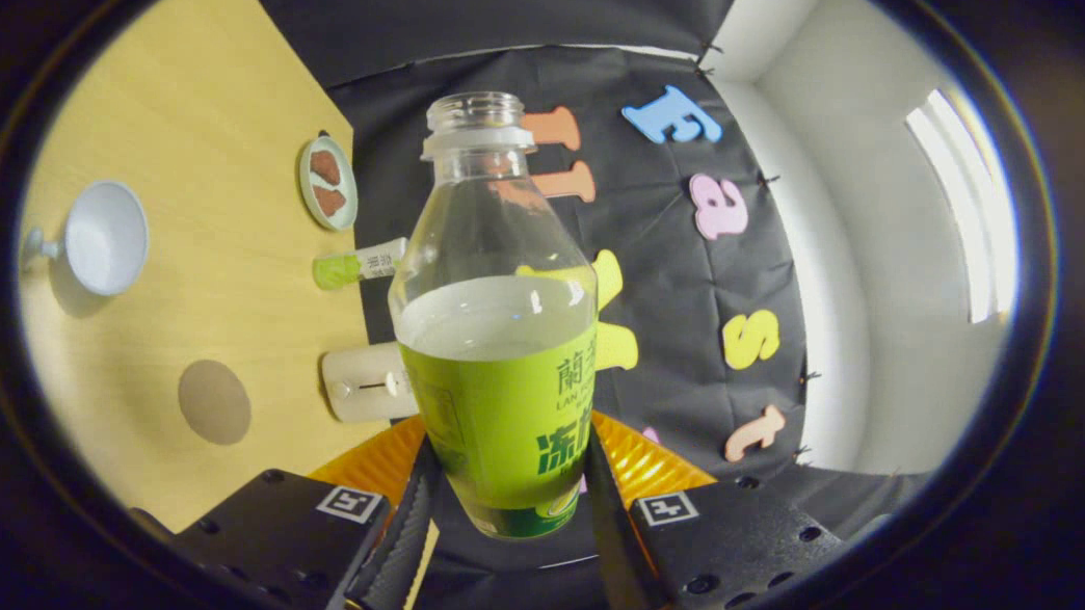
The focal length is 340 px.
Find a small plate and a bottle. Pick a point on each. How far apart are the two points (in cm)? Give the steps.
Small plate: at (336, 222), depth ~ 58.1 cm
Bottle: at (493, 290), depth ~ 8.3 cm
Difference across the image ~ 37.6 cm
Depth difference = 58.1 - 8.3 = 49.8 cm
Distance = sqrt(difference across the image**2 + depth difference**2) = sqrt(37.6**2 + 49.8**2) = 62.4 cm
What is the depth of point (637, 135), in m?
0.897
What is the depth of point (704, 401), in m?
0.782
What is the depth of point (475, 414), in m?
0.086
